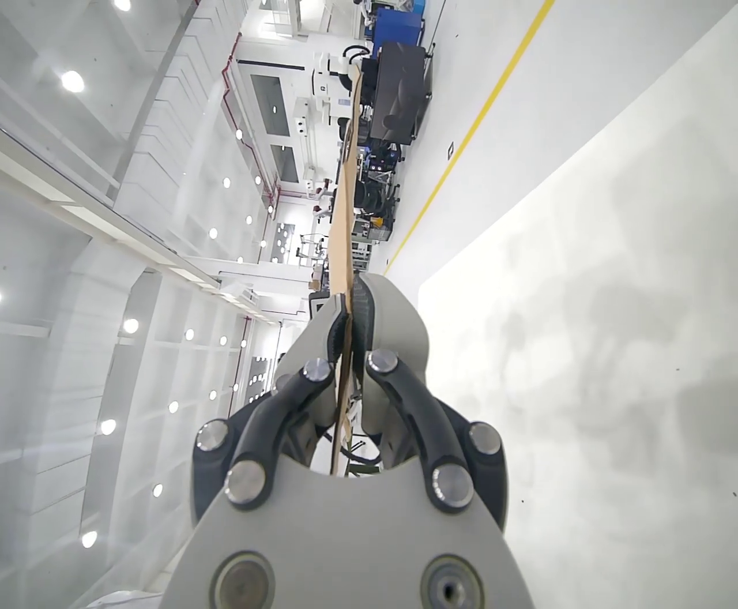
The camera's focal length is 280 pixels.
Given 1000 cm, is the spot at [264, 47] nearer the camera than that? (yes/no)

yes

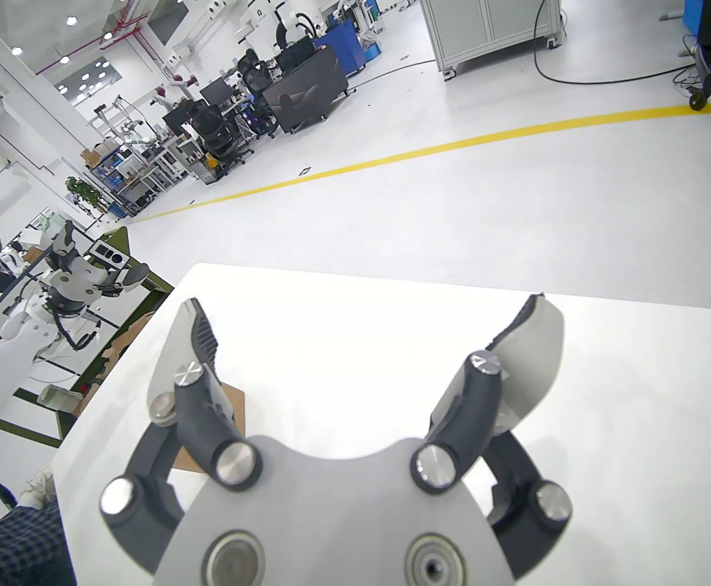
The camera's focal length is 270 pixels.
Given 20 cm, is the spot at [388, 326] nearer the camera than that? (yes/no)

no

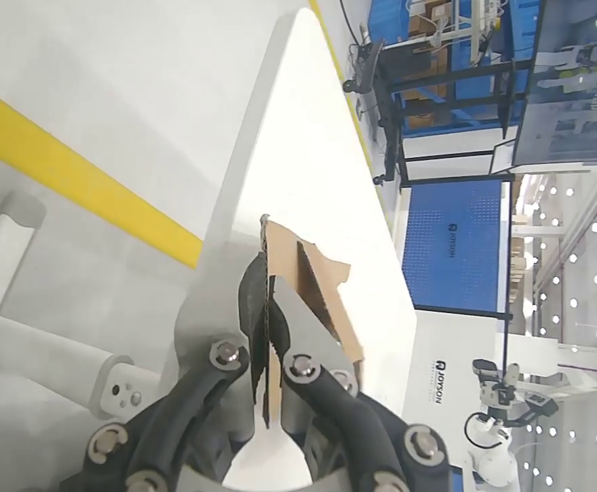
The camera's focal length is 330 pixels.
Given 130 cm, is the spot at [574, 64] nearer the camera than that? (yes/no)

no

